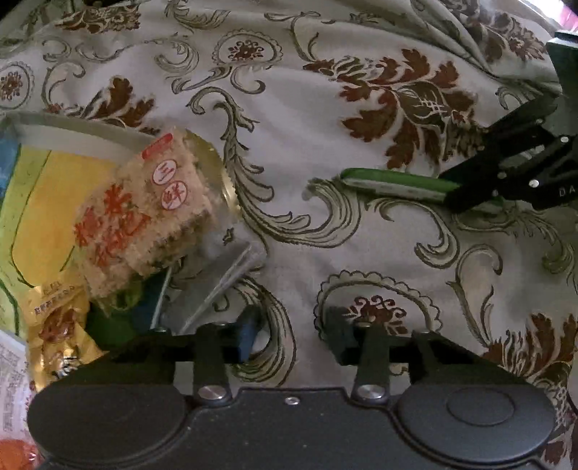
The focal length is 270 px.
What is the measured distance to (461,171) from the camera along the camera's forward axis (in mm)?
173

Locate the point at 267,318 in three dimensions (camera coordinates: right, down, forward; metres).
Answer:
(-0.014, 0.039, 0.152)

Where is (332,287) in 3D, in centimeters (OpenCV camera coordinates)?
(2.5, 2.3, 16.1)

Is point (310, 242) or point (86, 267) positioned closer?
point (86, 267)

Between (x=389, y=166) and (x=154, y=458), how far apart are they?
0.21m

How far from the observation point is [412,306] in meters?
0.16

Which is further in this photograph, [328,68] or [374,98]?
[328,68]

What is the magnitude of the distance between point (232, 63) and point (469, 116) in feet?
0.81

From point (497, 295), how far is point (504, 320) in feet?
0.07

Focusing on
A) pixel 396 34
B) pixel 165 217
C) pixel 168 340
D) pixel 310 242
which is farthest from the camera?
pixel 396 34

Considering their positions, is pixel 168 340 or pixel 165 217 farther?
pixel 165 217

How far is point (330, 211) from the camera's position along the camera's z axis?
17.9 cm

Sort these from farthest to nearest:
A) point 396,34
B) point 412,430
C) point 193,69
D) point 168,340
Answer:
point 193,69, point 396,34, point 168,340, point 412,430

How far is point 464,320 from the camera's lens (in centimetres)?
14.7

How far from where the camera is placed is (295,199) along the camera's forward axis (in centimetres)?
18.0

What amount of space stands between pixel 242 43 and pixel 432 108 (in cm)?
22.4

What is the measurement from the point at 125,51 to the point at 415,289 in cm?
39.5

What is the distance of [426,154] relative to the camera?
0.637 ft

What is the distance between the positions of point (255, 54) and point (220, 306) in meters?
0.27

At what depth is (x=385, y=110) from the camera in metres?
0.19

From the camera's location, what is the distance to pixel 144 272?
11.6 cm

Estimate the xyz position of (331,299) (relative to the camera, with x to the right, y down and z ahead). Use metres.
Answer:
(0.023, 0.030, 0.158)

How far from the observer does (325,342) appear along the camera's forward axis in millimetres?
146
